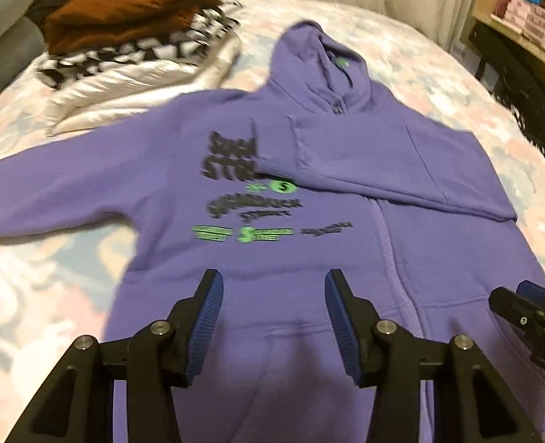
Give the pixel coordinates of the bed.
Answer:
[18, 299]

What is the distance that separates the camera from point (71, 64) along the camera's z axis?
0.265 meters

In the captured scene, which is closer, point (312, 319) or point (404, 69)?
point (312, 319)

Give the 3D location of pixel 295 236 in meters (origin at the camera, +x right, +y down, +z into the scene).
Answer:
(0.021, 0.014, 0.245)

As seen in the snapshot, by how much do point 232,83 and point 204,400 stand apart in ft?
1.461

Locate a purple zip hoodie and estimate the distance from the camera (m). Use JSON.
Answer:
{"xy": [370, 242], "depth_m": 0.248}

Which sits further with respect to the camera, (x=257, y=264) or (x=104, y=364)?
(x=257, y=264)

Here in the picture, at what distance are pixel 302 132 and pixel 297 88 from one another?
0.112 m

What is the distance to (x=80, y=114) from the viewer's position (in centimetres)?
31.3

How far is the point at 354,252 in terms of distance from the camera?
0.240 m

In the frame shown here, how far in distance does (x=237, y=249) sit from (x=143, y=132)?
0.199m

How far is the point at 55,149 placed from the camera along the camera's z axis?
27.8 cm

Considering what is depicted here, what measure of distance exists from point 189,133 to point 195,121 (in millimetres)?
22

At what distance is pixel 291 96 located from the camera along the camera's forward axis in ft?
1.237

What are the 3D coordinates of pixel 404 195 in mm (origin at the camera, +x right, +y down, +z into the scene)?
(152, -28, 287)

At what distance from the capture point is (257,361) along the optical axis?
174mm

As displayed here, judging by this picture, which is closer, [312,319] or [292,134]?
[312,319]

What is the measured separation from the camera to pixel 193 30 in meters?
0.290

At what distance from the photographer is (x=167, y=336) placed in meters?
0.074
